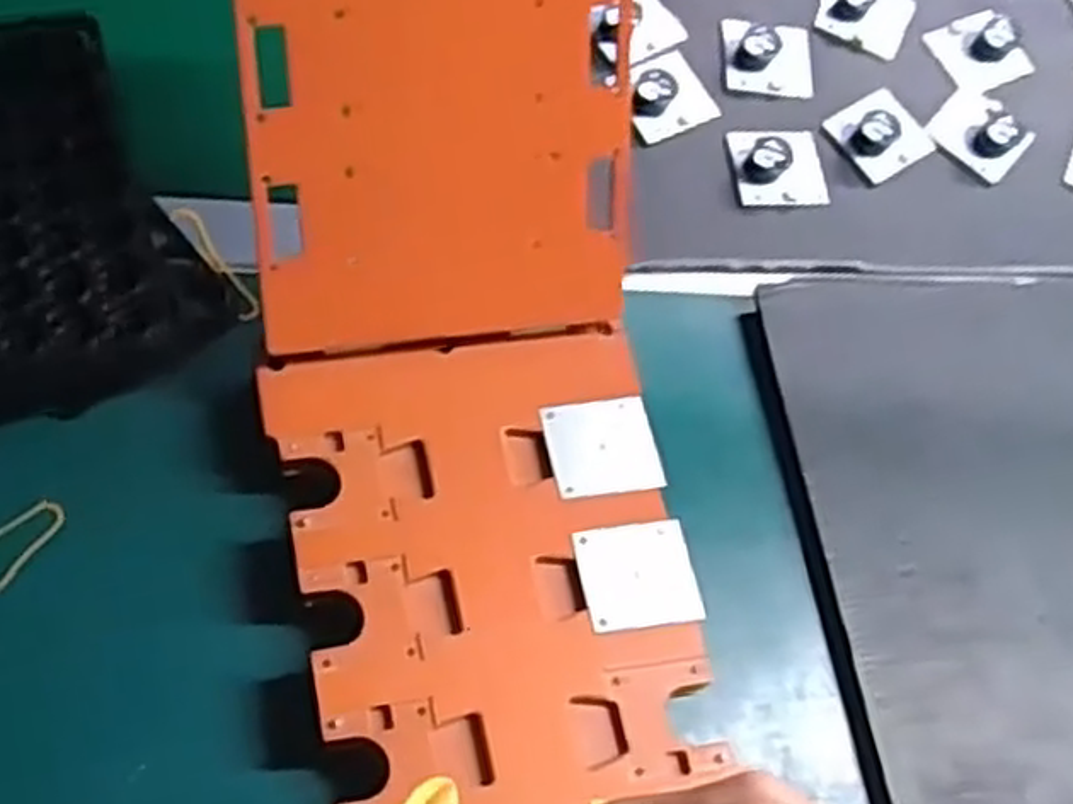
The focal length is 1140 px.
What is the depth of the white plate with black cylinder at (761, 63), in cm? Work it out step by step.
Opposite edges: (724, 59), (811, 59)
Physical span ≈ 4.8 cm
Span in pixels = 811 - 724 = 87 px
Distance from the camera = focal length · physical span / span in pixels = 1140 · 4.8 / 87 = 62.9 cm
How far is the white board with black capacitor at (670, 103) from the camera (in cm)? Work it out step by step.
Opposite edges: (635, 133), (714, 99)
Physical span ≈ 4.6 cm
Span in pixels = √((714 - 635)² + (133 - 99)²) = 86 px
Distance from the camera = focal length · physical span / span in pixels = 1140 · 4.6 / 86 = 61.0 cm
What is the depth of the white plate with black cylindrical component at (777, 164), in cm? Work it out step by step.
Opposite edges: (732, 169), (822, 169)
Physical span ≈ 4.8 cm
Span in pixels = 822 - 732 = 90 px
Distance from the camera = focal length · physical span / span in pixels = 1140 · 4.8 / 90 = 60.8 cm
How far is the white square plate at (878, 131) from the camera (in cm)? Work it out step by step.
Opposite edges: (850, 104), (907, 168)
Physical span ≈ 4.7 cm
Span in pixels = √((907 - 850)² + (168 - 104)²) = 86 px
Distance from the camera = focal length · physical span / span in pixels = 1140 · 4.7 / 86 = 62.3 cm
